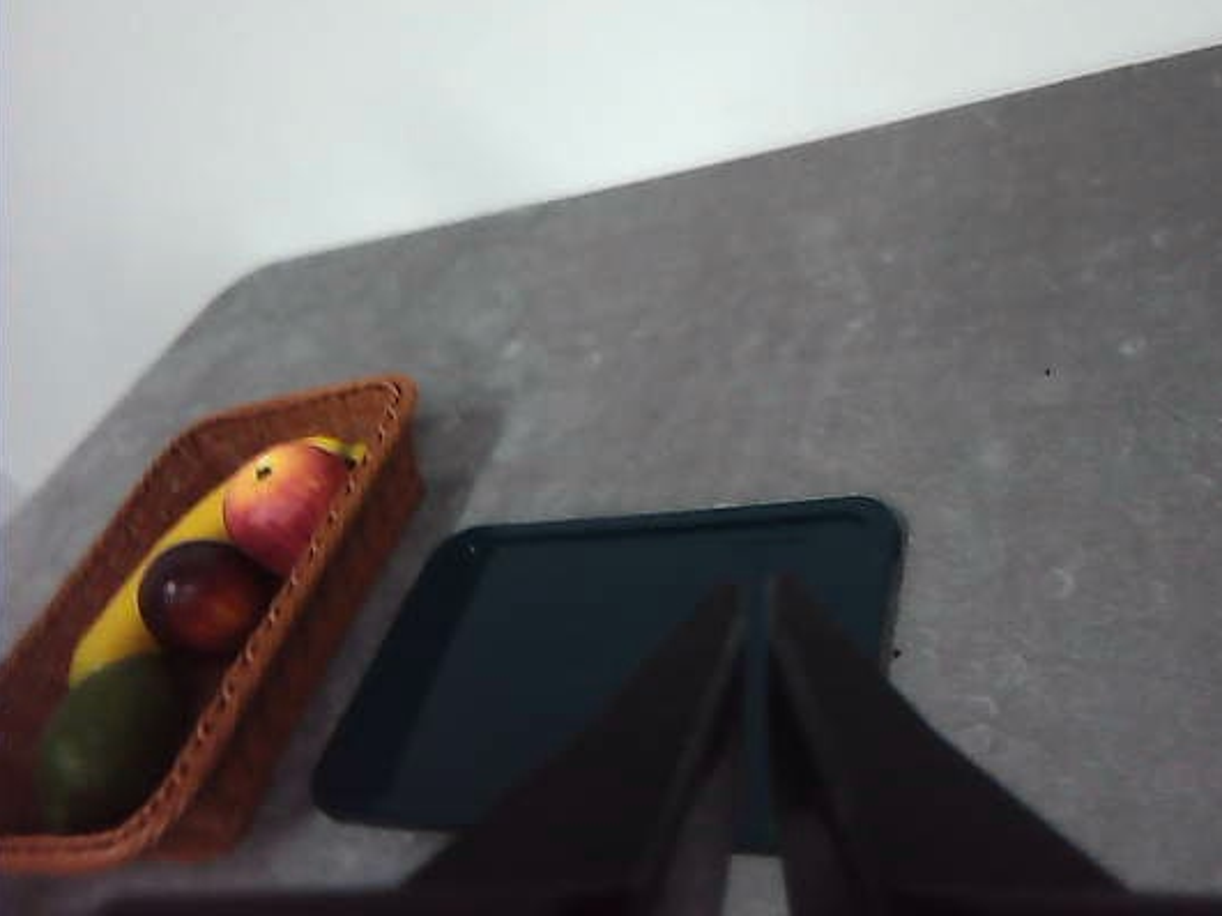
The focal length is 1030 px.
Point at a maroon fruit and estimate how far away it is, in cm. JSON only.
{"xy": [210, 597], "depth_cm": 54.0}
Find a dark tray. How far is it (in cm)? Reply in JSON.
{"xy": [606, 652], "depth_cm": 48.0}
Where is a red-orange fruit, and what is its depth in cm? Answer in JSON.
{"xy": [286, 505], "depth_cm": 55.2}
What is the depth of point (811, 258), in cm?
67.0
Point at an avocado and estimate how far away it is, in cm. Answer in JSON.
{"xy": [102, 739], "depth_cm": 48.3}
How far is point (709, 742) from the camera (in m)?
0.088
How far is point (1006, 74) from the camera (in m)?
0.733
